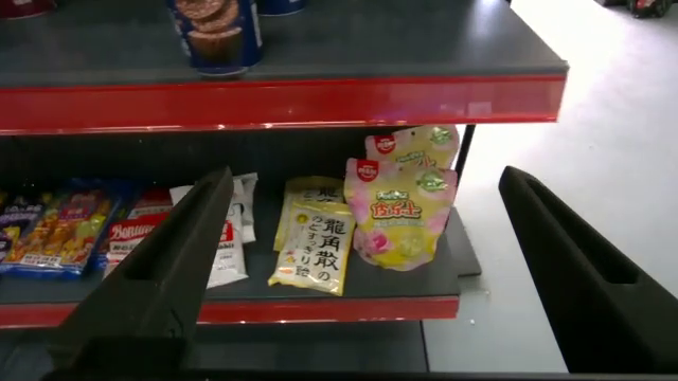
the yellow packet at (316, 248), width
Use inches.
Answer:
I'd estimate 5 in.
Range to the can at (215, 22)? Use inches.
Answer:
Looks like 10 in.
What's the depth to the yellow packet at (316, 248)? Use inches.
Answer:
The yellow packet at (316, 248) sits about 25 in away.
What distance is the white packet at (229, 271) from the camera at? Use inches.
Answer:
Roughly 24 in.
